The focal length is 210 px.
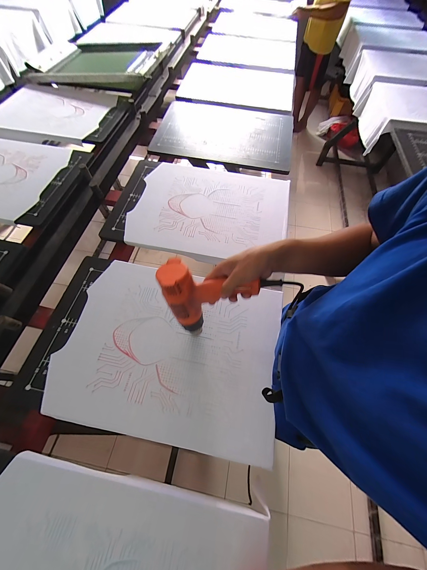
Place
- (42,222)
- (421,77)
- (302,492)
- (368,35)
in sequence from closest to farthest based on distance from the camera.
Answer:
(42,222)
(302,492)
(421,77)
(368,35)

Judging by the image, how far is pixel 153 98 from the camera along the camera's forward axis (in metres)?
1.173

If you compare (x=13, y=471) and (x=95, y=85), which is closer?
(x=13, y=471)

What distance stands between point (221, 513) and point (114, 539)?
0.634 feet

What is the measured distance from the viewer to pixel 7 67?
1651mm

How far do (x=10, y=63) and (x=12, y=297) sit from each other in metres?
2.300

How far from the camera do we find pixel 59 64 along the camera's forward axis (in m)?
1.303

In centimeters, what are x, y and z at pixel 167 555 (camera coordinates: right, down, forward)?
(-8.1, 47.5, 37.5)

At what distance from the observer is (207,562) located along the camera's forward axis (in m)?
0.370

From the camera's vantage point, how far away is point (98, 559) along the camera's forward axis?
36.7 cm

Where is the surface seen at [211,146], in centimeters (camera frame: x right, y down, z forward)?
(-1.1, -60.8, 93.6)

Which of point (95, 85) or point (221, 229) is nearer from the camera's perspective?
point (221, 229)

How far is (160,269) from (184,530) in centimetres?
47.1

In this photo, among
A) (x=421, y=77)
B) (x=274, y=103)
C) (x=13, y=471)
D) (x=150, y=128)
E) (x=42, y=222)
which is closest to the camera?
(x=13, y=471)

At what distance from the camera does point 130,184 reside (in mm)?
806

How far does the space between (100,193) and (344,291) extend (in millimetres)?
816

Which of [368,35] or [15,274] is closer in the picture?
[15,274]

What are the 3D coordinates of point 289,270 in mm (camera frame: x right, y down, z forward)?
(141, -28, 396)

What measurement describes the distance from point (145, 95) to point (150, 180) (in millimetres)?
741

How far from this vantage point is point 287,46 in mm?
1863

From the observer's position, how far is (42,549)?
0.368 m

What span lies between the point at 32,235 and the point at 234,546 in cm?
95.6

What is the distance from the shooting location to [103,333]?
54.6cm
